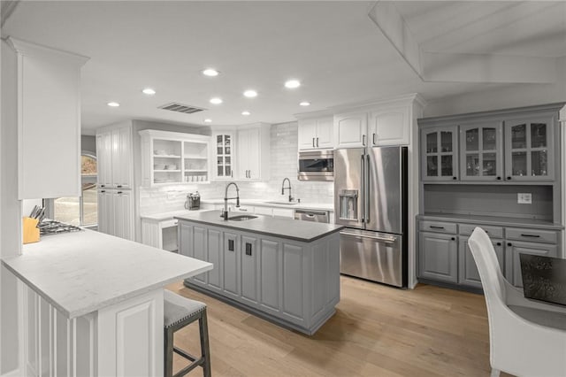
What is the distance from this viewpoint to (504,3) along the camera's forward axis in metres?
2.11

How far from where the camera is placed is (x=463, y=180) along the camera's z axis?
12.0 ft

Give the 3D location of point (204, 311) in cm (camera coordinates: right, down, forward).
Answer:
(-53, 84, 198)

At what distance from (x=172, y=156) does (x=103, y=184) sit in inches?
63.9

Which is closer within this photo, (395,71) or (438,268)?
(395,71)

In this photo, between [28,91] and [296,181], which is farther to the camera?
[296,181]

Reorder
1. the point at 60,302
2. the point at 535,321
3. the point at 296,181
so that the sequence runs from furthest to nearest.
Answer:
the point at 296,181
the point at 535,321
the point at 60,302

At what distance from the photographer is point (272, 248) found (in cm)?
285

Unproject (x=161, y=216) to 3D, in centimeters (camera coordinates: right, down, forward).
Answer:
(-210, 48, 505)

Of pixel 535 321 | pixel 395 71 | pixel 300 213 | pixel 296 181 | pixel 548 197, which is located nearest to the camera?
pixel 535 321

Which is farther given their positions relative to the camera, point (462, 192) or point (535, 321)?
point (462, 192)

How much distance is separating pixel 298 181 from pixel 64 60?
13.0 feet

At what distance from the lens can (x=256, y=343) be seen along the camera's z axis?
101 inches

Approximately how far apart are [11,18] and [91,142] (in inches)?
218

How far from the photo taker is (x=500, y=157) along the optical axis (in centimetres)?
340

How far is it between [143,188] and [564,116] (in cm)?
580

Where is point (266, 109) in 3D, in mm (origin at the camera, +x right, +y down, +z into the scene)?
(-247, -1195, 4406)

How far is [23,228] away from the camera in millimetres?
2369

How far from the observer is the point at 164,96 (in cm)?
358

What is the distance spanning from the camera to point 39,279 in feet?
5.37

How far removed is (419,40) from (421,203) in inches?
83.1

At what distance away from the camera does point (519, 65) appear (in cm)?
315

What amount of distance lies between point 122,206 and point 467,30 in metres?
5.54
